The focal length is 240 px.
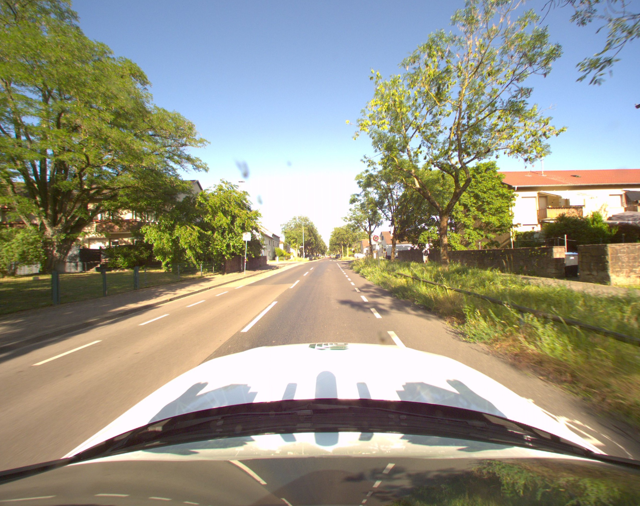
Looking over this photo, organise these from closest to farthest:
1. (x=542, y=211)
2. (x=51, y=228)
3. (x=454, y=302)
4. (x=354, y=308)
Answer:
(x=454, y=302)
(x=354, y=308)
(x=51, y=228)
(x=542, y=211)

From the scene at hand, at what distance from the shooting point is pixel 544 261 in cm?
1058

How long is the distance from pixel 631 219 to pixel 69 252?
45398 millimetres

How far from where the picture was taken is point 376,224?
2858 centimetres

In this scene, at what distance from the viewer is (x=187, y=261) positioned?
17.1m

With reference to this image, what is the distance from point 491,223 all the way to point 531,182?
5.56 meters

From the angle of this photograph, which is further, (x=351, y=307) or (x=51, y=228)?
(x=51, y=228)

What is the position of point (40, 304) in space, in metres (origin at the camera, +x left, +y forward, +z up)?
(8.78, 7.81, -1.61)

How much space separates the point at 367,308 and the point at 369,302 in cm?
89

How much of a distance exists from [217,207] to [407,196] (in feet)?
47.8

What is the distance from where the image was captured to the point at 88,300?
8.92 m

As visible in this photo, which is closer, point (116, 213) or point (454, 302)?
point (454, 302)

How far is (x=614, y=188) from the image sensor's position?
23.7 m

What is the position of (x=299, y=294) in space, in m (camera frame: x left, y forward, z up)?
(0.75, 9.16, -1.54)

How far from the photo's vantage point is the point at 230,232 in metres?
19.3

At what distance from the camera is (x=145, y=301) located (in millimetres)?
8905

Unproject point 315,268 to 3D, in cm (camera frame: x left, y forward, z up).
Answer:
(47, 2419, -155)

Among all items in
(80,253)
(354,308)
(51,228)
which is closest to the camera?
(354,308)

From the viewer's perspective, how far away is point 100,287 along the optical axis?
10.8m

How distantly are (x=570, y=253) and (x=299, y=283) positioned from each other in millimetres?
12208

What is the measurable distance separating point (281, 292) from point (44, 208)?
51.2 ft

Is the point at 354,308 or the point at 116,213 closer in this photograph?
the point at 354,308

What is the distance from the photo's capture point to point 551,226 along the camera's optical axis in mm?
19300
